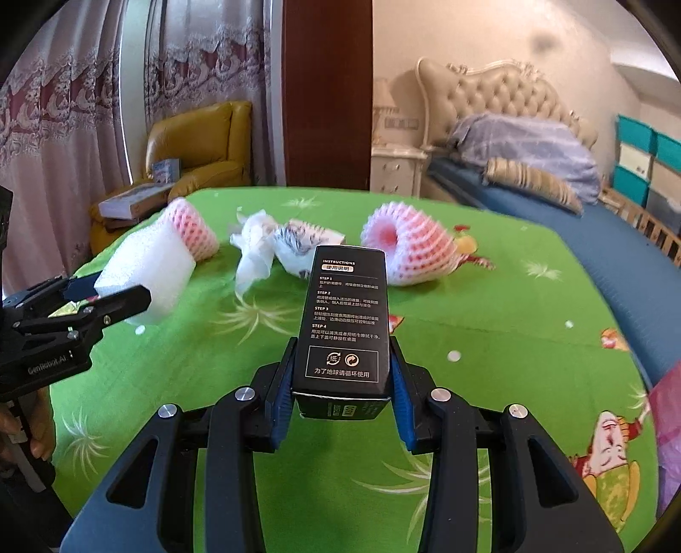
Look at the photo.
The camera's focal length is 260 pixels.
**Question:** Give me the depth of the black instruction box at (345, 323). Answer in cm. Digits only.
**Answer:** 11.0

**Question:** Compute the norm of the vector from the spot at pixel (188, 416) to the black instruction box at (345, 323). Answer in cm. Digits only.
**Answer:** 7.3

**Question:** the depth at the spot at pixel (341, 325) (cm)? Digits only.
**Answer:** 11.0

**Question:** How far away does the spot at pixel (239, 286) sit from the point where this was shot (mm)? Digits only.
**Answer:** 223

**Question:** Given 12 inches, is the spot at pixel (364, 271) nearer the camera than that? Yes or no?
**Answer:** Yes.

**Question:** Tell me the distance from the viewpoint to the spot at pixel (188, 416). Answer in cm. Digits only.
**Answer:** 6.8

